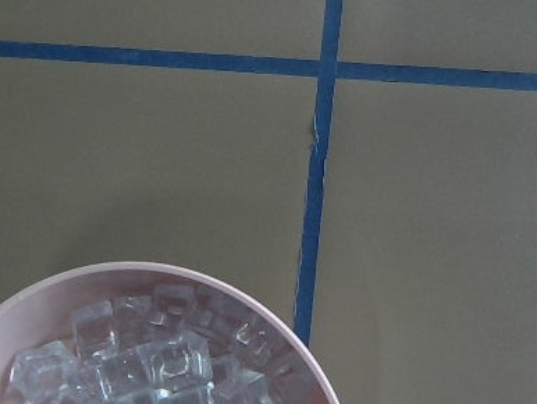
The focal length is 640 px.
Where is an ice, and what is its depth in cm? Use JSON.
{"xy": [91, 321], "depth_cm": 32.8}
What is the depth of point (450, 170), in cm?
36.9
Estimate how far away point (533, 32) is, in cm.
37.1
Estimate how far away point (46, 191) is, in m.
0.393
